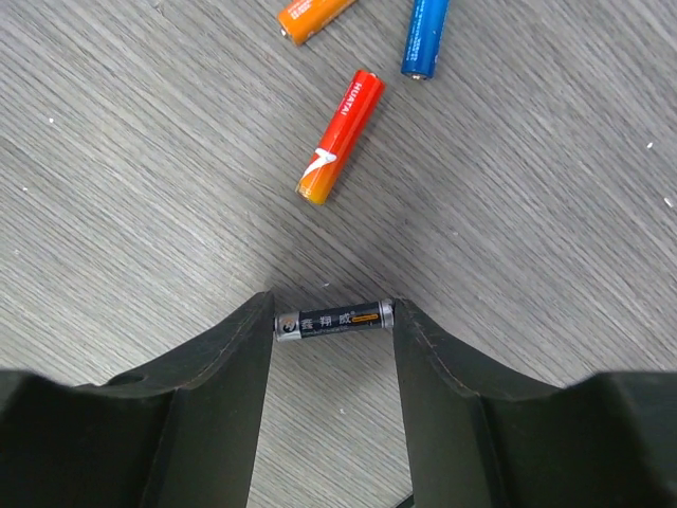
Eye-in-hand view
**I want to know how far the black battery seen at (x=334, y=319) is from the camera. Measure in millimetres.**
147 mm.

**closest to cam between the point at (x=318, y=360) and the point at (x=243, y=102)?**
The point at (x=243, y=102).

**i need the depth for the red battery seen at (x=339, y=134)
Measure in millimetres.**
127 mm.

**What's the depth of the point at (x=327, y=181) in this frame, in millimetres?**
131 mm.

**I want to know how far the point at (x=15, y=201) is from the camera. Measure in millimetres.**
141 mm.

